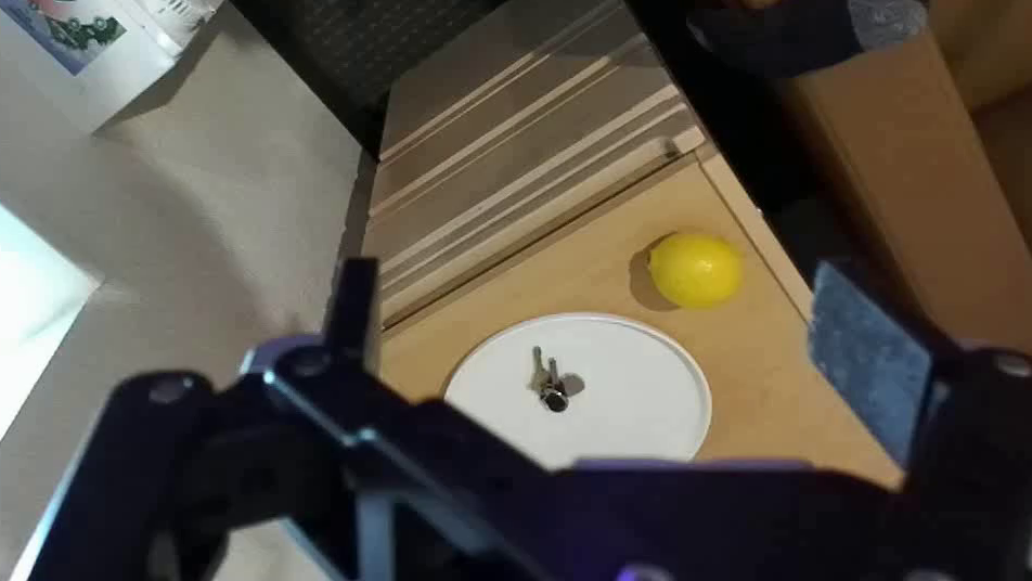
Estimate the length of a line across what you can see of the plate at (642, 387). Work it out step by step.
Actual size ≈ 25.6 cm
Opposite edges: (444, 394), (706, 382)
Size in the image = √((706 - 444)² + (394 - 382)²) = 262 px
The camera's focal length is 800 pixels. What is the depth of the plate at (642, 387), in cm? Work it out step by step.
Distance from the camera = focal length · actual size / size in the image = 800 · 25.6 / 262 = 78.2 cm
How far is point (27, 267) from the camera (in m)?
0.687
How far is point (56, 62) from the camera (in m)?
0.772
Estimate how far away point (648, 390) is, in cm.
78.5
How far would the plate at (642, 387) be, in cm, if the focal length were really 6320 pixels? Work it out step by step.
Distance from the camera = focal length · actual size / size in the image = 6320 · 25.6 / 262 = 617.5 cm
